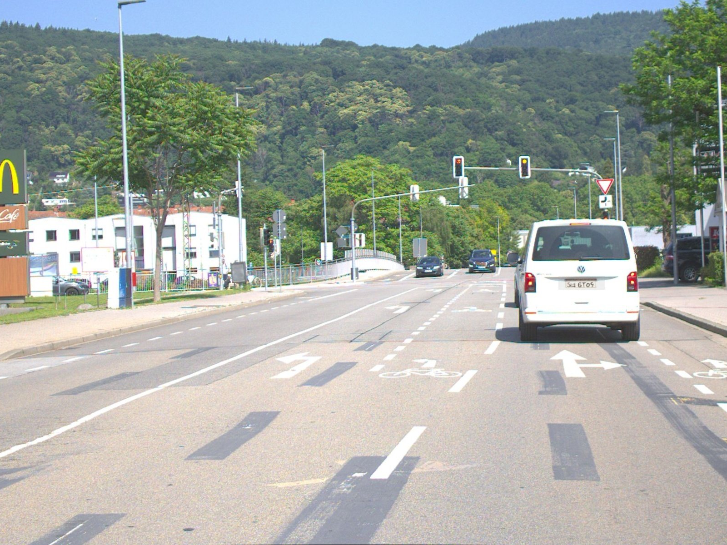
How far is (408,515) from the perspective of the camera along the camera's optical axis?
347 inches

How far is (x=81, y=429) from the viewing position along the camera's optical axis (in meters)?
13.9

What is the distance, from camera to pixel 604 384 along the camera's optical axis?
16.7 metres

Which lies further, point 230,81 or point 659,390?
point 230,81

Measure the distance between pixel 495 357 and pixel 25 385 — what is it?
6.16 metres

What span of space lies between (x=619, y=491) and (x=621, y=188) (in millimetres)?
64846

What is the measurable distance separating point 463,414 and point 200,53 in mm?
42579

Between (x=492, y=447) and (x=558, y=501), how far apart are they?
2443mm

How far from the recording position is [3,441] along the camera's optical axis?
1325 cm

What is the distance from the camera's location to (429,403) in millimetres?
14944

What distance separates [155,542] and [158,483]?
6.60 feet

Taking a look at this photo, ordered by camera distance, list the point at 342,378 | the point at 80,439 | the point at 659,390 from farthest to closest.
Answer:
the point at 342,378 > the point at 659,390 > the point at 80,439

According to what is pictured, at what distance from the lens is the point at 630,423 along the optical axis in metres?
13.2

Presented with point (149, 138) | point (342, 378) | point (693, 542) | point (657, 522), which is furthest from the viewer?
point (149, 138)

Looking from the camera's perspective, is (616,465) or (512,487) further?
(616,465)

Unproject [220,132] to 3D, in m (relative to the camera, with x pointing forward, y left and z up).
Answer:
(53.48, 4.92, 4.77)

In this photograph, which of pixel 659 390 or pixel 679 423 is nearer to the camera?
pixel 679 423

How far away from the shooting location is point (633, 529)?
8.39 meters

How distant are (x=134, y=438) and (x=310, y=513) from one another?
3.96 metres

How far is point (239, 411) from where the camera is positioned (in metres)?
14.5

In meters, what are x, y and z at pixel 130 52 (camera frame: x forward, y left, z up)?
(54.46, 8.17, 7.64)

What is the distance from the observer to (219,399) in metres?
15.6

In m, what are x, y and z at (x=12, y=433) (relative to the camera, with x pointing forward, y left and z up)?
(13.82, 3.12, -1.42)
